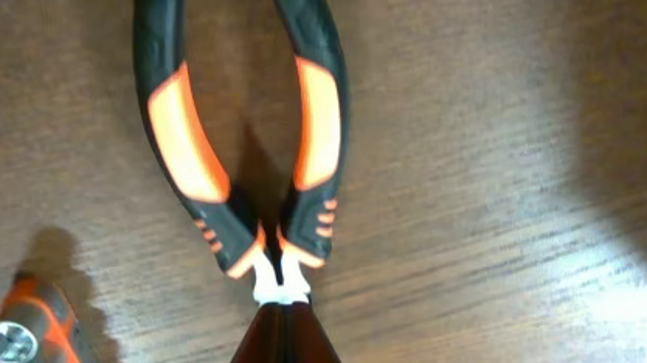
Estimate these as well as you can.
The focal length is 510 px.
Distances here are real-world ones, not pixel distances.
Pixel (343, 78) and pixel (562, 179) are 87 mm apart.
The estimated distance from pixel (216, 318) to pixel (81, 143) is 76 mm.
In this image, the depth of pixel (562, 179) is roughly 173 mm.
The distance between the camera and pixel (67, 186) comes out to 151 mm.
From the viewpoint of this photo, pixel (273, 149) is 155 mm away.
